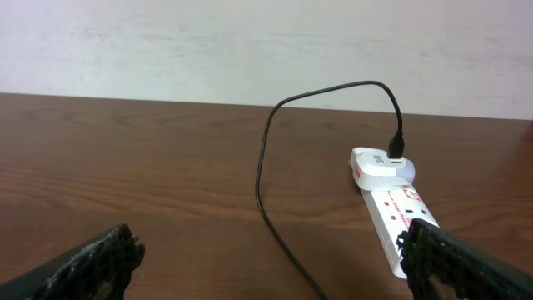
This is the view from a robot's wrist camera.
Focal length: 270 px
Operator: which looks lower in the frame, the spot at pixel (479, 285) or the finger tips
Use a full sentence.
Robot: The spot at pixel (479, 285) is lower in the frame.
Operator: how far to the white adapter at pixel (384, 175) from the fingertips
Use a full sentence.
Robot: The white adapter at pixel (384, 175) sits 271 mm from the gripper's fingertips.
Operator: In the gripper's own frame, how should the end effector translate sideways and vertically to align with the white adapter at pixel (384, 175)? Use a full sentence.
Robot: The alignment correction needed for the white adapter at pixel (384, 175) in gripper coordinates is 143 mm right and 93 mm down.
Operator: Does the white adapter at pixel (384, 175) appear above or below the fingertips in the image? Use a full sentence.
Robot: The white adapter at pixel (384, 175) appears above the fingertips in the image.
